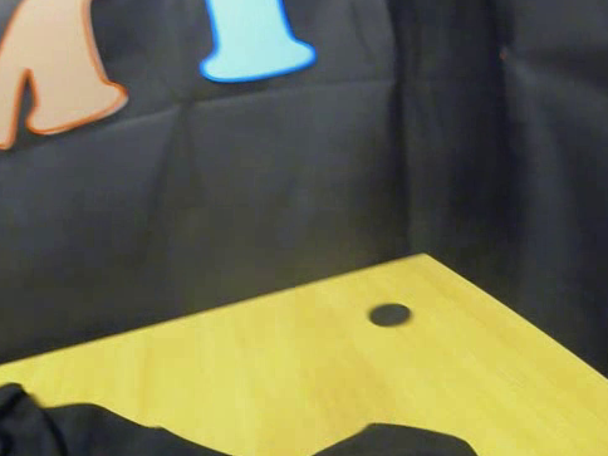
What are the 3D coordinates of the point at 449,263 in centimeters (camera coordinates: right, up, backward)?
(27.2, -6.3, -74.5)

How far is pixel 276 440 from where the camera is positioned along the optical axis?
0.980ft

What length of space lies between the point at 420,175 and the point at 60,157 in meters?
0.55

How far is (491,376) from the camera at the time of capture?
34.1cm

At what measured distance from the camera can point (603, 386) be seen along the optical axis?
0.952ft

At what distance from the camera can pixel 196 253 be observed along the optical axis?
588 mm

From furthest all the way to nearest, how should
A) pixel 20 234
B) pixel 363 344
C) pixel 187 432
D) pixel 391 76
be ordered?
pixel 391 76
pixel 20 234
pixel 363 344
pixel 187 432

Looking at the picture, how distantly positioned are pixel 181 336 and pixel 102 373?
11.9 centimetres

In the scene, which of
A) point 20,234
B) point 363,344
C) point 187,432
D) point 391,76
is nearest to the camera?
point 187,432

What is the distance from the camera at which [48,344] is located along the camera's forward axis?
1.762 ft

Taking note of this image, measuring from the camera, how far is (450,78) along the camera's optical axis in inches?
25.76

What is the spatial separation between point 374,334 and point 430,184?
1.169 feet

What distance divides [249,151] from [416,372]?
400 millimetres

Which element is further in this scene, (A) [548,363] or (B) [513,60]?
(B) [513,60]

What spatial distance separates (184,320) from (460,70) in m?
0.66

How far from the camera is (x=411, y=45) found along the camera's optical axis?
0.62 meters

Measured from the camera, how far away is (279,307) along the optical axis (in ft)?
1.80

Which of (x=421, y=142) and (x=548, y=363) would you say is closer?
(x=548, y=363)

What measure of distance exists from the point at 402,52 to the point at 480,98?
175 millimetres

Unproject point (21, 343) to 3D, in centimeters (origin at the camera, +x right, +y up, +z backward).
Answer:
(-45.0, -17.6, -52.3)

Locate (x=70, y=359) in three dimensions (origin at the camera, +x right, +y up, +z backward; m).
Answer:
(-0.323, -0.187, -0.478)

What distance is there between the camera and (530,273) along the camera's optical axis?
785 millimetres

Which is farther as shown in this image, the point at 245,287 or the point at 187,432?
the point at 245,287
